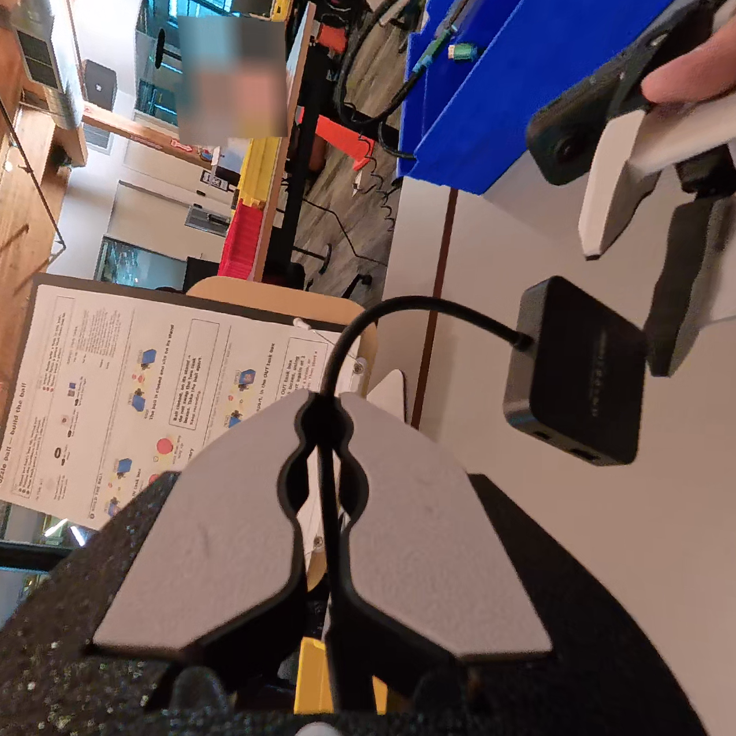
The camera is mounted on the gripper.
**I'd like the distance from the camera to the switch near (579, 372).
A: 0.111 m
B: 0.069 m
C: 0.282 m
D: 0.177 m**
D

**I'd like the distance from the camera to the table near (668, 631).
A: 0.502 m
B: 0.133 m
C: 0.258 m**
C

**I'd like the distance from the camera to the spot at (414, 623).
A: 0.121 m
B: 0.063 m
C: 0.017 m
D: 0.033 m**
B

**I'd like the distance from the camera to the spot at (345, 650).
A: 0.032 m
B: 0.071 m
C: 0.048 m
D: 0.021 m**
B

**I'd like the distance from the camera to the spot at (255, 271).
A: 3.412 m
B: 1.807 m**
B

